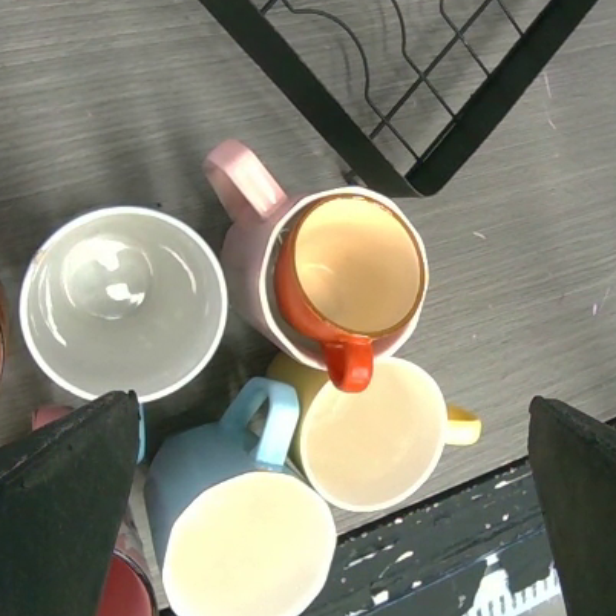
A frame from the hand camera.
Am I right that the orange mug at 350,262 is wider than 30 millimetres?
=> yes
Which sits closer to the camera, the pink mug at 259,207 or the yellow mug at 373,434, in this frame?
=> the pink mug
